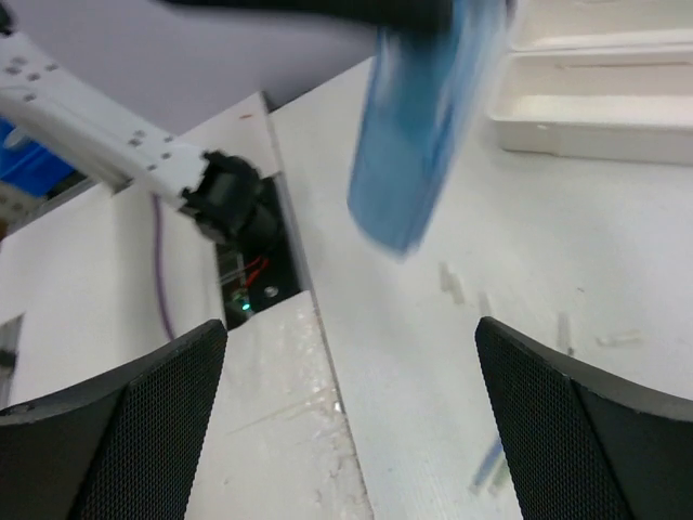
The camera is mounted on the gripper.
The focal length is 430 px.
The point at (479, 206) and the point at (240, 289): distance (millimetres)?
About 312 millimetres, straight-line.
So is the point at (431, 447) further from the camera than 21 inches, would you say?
no
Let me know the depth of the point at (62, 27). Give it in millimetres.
It's about 552 millimetres away.
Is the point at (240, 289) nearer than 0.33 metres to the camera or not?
no
